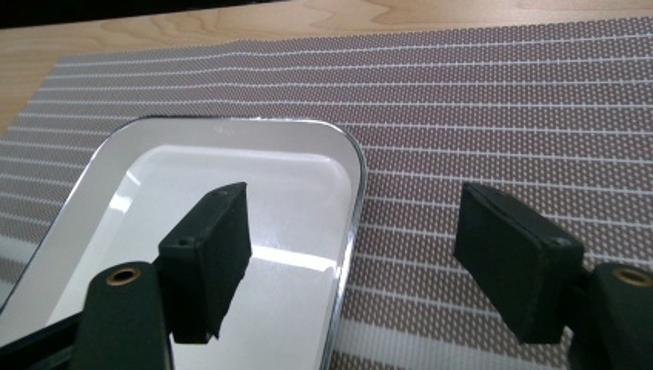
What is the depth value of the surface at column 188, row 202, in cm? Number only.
17.0
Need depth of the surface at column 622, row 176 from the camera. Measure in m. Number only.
0.120
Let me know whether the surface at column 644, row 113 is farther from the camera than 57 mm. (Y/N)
Y
